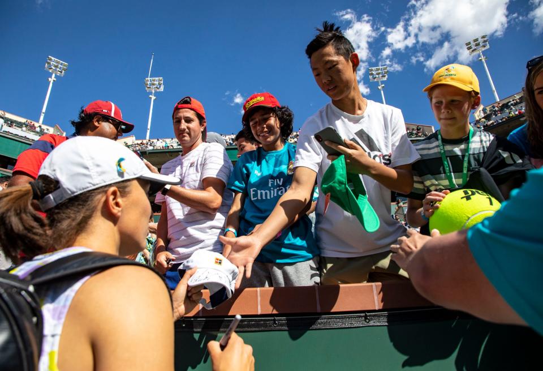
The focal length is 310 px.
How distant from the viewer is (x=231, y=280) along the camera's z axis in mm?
1652

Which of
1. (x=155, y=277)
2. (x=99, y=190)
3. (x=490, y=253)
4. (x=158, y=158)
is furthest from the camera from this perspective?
(x=158, y=158)

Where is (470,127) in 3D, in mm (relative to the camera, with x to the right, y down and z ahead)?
(1507, -436, 2379)

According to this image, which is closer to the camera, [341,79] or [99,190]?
[99,190]

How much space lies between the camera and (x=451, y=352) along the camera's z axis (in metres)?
1.73

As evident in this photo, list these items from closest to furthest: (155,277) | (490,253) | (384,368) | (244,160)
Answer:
1. (490,253)
2. (155,277)
3. (384,368)
4. (244,160)

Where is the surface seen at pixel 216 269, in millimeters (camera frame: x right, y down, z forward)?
(-275, 424, 1585)

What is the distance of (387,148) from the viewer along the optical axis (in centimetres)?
235

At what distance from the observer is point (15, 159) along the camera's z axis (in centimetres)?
3120

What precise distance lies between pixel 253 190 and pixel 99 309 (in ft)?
6.02

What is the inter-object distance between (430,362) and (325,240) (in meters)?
0.95

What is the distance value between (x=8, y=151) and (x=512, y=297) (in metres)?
38.5

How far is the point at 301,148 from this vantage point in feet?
7.84

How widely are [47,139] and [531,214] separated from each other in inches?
131

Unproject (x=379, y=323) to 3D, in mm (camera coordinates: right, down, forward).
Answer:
(611, 783, 1784)

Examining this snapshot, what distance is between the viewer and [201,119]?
3.35 meters

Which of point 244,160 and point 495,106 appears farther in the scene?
point 495,106

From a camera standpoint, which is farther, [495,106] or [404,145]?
[495,106]

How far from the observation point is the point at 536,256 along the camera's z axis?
2.07 feet

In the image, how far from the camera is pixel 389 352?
1733 millimetres

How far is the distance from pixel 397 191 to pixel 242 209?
4.09 ft

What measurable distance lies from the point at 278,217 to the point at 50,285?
4.18 ft

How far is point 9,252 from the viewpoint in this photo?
1.26 metres
